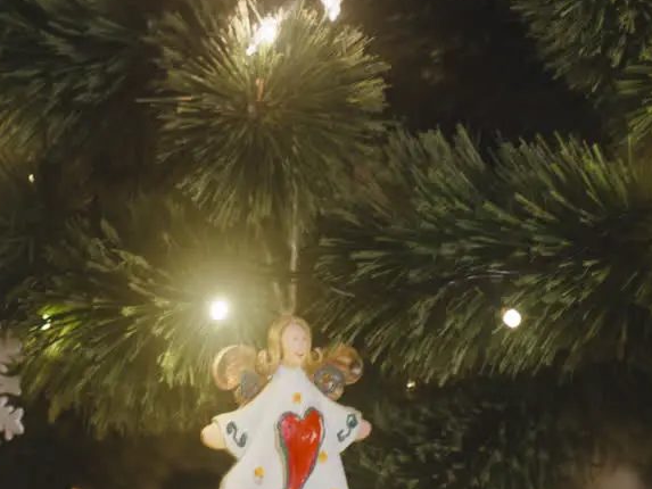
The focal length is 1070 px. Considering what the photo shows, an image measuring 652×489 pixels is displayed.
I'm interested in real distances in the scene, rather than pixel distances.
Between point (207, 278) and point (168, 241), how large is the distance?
0.11 ft

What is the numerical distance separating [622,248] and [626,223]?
1 cm

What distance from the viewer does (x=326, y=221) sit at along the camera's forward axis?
0.48 meters

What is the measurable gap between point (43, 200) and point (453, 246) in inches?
10.7

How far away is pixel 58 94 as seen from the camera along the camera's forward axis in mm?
483

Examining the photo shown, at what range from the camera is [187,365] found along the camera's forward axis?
0.48 m

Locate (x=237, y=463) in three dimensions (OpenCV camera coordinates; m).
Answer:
(-0.04, 0.10, 0.46)

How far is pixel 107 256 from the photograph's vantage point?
1.65ft

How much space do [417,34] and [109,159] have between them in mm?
178

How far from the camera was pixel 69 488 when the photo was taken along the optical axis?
65 centimetres

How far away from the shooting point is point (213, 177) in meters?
0.44

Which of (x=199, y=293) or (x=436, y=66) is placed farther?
(x=436, y=66)

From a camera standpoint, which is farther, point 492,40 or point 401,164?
point 492,40

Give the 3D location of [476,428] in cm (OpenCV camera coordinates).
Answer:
(7, 9, 53)

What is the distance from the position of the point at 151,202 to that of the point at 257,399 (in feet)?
0.43

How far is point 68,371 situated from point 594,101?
0.28 meters

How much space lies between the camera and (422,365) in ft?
1.54

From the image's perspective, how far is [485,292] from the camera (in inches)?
17.7

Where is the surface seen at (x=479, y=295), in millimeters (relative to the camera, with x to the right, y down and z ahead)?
(64, 21, 448)

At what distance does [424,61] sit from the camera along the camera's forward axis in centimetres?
60

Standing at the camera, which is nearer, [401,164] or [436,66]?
[401,164]
